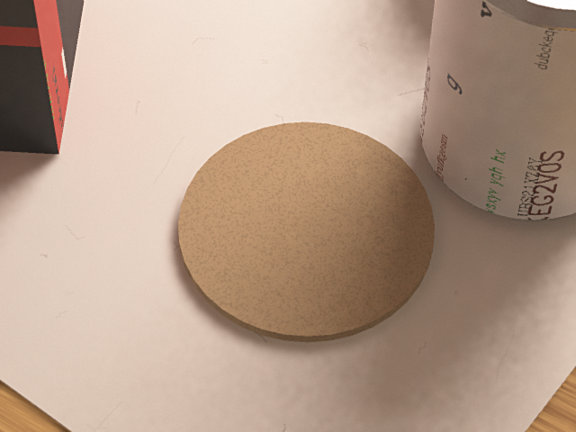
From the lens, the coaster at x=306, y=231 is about 609 millimetres away.
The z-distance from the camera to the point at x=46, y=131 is 619 millimetres.
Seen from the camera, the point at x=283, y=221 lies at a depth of 611 millimetres.
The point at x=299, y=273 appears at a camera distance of 600 millimetres.
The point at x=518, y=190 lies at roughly 598 millimetres from the camera.
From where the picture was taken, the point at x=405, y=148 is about 634 millimetres away.
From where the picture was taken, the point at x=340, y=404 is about 577 millimetres away.
